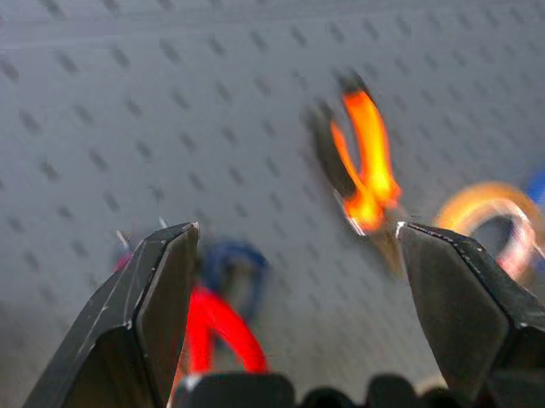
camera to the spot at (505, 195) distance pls Around 28.6 centimeters
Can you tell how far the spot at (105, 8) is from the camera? Around 16.2 centimeters
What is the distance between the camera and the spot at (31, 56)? Around 15.9 centimeters
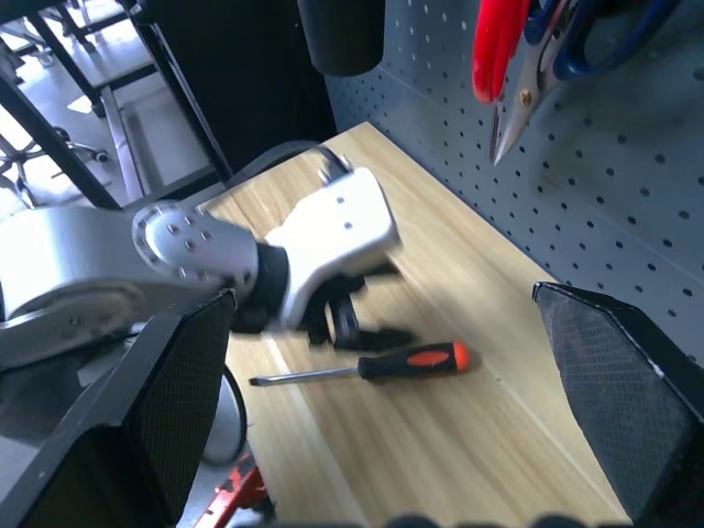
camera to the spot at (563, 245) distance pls Around 33.6 centimeters
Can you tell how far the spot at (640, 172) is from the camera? Around 24.2 centimeters
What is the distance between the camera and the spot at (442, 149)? Around 43.6 centimeters
